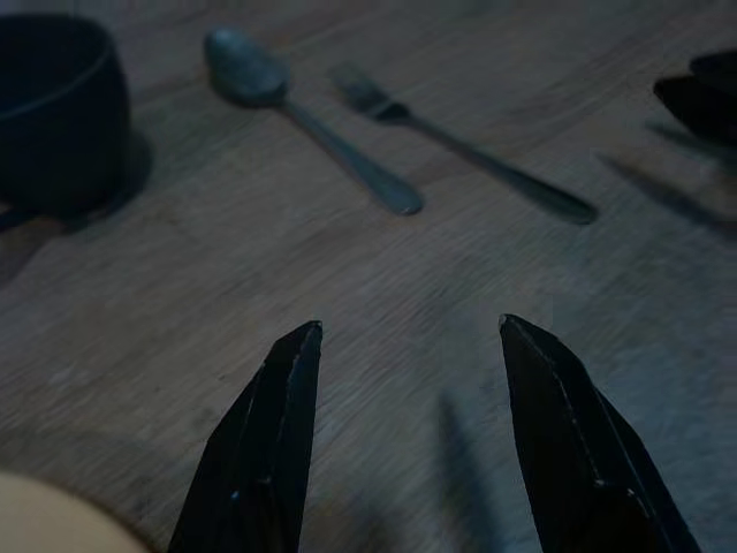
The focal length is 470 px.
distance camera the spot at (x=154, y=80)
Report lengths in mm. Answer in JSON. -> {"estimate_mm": 326}
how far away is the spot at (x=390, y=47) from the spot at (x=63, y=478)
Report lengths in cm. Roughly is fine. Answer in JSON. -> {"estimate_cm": 32}
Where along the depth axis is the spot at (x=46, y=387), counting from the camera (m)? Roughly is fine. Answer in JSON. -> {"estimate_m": 0.18}
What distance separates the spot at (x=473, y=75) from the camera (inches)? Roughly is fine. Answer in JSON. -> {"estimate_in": 12}
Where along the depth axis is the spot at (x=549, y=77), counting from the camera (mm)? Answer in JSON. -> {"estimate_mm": 309}
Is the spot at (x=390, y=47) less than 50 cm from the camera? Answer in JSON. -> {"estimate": true}
